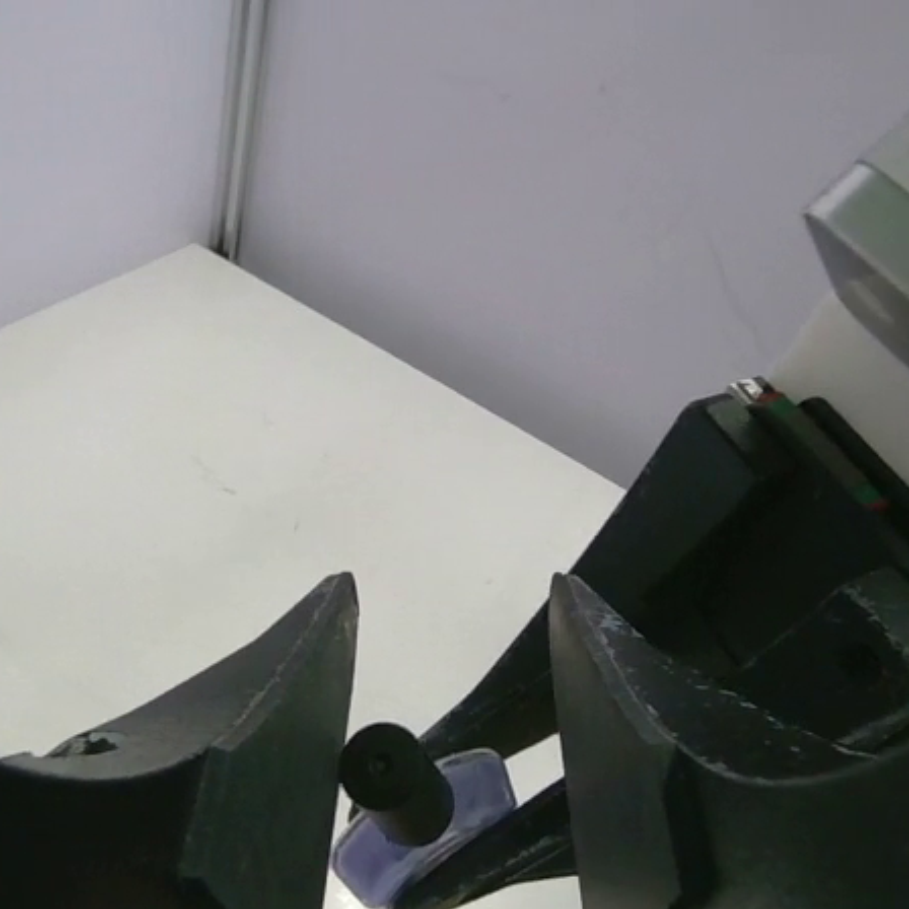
Toward the small purple bottle located at 423,806, how far does the black cap located at 390,776 need to go in each camera direction: left/right, up/down, forward/back? A rough figure will do.
Answer:
5 millimetres to the right; 8 millimetres down; 7 millimetres forward
Does the black cap located at 390,776 exceed the width that fits between gripper fingers opened to 24 millimetres? Answer yes or no.
Answer:
no
